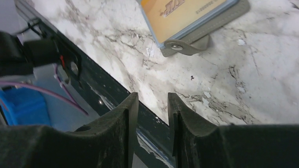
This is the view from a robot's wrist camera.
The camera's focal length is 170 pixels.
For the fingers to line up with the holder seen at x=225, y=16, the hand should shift 2.5 inches to the right.
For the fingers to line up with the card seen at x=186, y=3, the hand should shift 1.2 inches to the right.
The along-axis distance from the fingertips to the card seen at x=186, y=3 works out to 2.8 inches.
